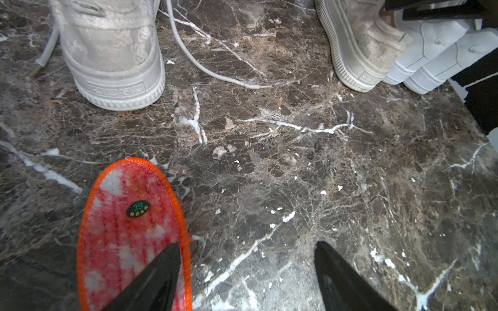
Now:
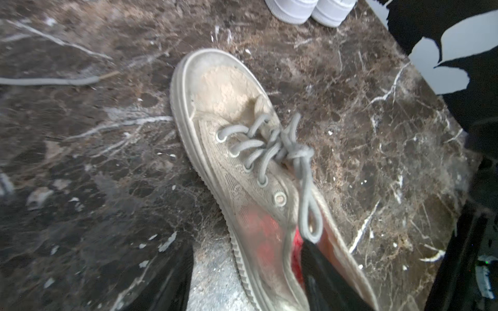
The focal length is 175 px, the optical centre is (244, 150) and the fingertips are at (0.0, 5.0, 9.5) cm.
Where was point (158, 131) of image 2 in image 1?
[289, 133]
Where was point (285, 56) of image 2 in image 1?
[379, 107]
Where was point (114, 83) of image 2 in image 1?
[266, 92]
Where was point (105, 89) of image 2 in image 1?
[260, 95]
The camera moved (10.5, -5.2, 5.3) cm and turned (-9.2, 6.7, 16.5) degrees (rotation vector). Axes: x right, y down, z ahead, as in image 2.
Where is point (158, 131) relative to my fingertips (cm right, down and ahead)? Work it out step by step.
In image 1: (289, 133)
Lens distortion: small
With the camera's turn undone = (289, 133) rotated by (9.2, -6.7, -16.5) degrees = (258, 95)
Disparity in x = 258 − 158 = 100 px
Pixels from centre = 258 − 244 = 14 px
Depth = (focal length × move right − pixels from centre × move ahead) / disparity = (175 × 10.5 − 14 × 5.3) / 100 = (1837.5 − 74.2) / 100 = 1763.3 / 100 = 17.6 cm
Right of the camera = (x − centre x) × depth / focal length = (158 − 244) × 17.6 / 175 = -8.6 cm
Down from the camera = (y − centre y) × depth / focal length = (131 − 150) × 17.6 / 175 = -1.9 cm
From the fingertips = (right, down, depth) − fingertips = (-8.6, -1.9, 17.6) − (0.0, 5.0, 9.5) = (-8.6, -6.9, 8.1) cm
Between the fingers? no
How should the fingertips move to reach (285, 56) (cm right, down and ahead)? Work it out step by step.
In image 1: (379, 107)
Lens distortion: small
With the camera's turn undone = (379, 107) rotated by (9.2, -6.7, -16.5) degrees = (336, 46)
Disparity in x = 336 − 285 = 51 px
Pixels from centre = 336 − 244 = 92 px
Depth = (focal length × move right − pixels from centre × move ahead) / disparity = (175 × 10.5 − 92 × 5.3) / 51 = (1837.5 − 487.6) / 51 = 1349.9 / 51 = 26.5 cm
Right of the camera ≈ 6.2 cm
Down from the camera ≈ -13.3 cm
From the fingertips = (right, down, depth) − fingertips = (6.2, -13.3, 26.5) − (0.0, 5.0, 9.5) = (6.2, -18.3, 17.0) cm
Between the fingers? no
